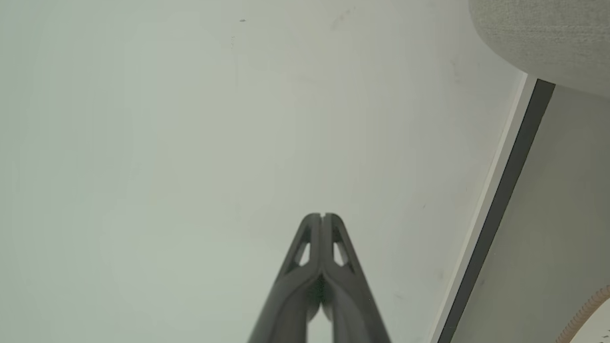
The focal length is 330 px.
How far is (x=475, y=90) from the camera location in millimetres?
618

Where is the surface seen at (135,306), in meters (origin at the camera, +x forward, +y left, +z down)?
(0.819, 0.432, 0.343)

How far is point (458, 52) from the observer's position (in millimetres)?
591

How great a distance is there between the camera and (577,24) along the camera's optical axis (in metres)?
0.206

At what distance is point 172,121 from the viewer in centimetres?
63.6

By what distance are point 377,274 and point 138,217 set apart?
56.7 centimetres

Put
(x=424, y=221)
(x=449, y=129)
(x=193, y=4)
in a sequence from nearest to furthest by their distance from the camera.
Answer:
(x=193, y=4) < (x=449, y=129) < (x=424, y=221)

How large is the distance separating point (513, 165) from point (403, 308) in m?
0.461

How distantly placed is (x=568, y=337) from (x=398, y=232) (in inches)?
15.64

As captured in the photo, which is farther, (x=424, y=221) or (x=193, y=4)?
(x=424, y=221)

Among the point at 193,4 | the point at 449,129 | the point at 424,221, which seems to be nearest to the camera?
the point at 193,4

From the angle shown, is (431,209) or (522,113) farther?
(431,209)

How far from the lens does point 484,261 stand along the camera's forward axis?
778mm

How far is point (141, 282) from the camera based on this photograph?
0.789m

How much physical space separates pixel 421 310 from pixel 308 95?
0.651 m

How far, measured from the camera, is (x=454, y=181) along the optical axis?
695 mm

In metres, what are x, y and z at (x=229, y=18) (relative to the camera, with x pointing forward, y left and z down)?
(0.568, 0.124, -0.251)

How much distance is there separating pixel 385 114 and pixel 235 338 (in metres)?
0.711

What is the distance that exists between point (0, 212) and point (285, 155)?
619 mm

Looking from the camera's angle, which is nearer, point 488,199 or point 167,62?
point 167,62

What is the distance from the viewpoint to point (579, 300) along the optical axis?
1.634ft

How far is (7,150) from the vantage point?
650 millimetres

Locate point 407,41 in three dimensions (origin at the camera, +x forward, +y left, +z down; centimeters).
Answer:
(58.3, -17.9, -22.8)
